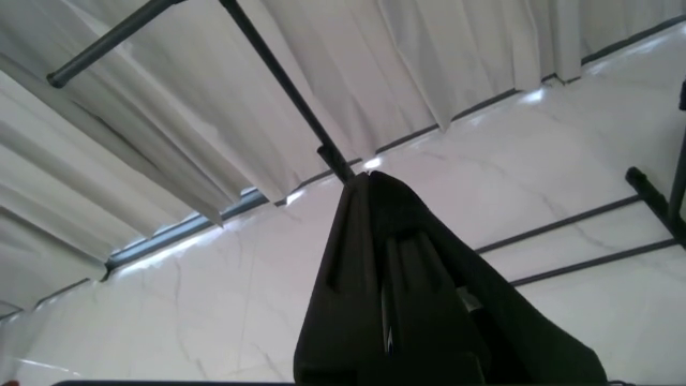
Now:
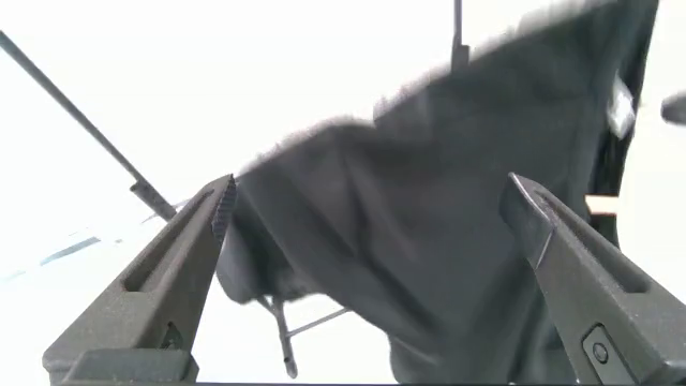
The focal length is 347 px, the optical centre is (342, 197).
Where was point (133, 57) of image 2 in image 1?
[302, 33]
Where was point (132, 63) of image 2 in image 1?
[300, 40]
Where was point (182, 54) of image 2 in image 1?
[344, 25]
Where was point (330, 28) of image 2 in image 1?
out of view
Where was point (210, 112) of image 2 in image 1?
[365, 81]
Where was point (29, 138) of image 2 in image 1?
[222, 113]
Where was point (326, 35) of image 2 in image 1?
out of view
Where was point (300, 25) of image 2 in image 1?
out of view
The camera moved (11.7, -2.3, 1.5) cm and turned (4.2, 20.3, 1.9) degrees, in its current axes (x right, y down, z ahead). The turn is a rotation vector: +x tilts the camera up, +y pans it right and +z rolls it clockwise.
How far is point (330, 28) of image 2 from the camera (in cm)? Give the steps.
In image 1: out of view, so can't triangulate
Estimated depth ≈ 142.3 cm
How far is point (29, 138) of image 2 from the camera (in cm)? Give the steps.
In image 1: (222, 113)
Lens distortion: too large to triangulate
Estimated depth ≈ 128.9 cm
